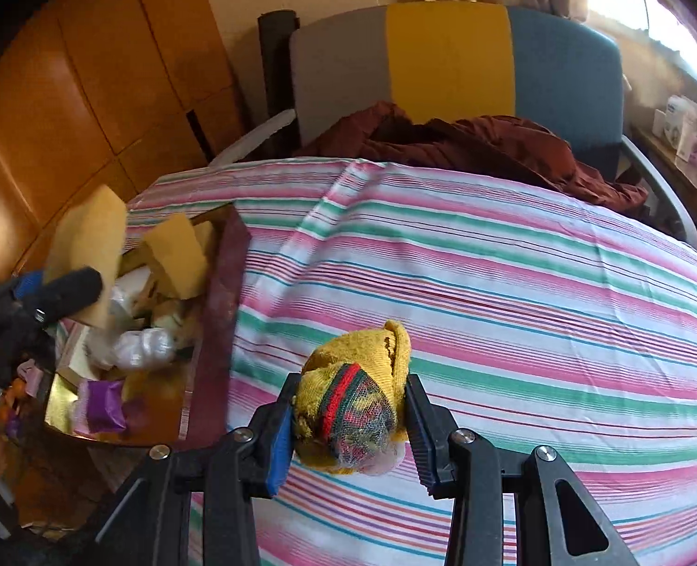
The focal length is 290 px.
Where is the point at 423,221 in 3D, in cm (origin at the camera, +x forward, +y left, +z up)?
(30.0, -8.2, 6.8)

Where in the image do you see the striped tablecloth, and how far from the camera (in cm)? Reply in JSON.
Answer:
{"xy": [514, 305], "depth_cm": 21.4}

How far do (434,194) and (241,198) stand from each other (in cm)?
29.9

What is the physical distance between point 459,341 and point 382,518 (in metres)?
0.139

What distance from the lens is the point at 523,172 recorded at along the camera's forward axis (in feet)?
1.172

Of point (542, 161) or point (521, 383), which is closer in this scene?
point (521, 383)

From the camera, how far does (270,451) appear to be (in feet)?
0.227

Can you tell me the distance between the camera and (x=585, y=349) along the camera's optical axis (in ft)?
0.564

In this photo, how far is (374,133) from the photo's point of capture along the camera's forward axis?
0.525 metres

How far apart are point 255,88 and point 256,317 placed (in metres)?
1.421

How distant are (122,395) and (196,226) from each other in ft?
0.702

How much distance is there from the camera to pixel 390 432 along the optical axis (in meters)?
0.091

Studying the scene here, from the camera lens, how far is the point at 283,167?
0.477 meters

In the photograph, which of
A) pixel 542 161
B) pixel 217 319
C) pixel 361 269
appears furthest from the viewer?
pixel 542 161

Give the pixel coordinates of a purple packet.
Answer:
(101,406)

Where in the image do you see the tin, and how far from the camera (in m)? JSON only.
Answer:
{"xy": [163, 406], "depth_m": 0.209}

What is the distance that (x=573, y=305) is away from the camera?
0.200 metres

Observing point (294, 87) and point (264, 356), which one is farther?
point (294, 87)

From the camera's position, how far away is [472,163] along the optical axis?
416mm

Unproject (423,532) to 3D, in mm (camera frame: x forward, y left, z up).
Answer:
(117, -45, -147)
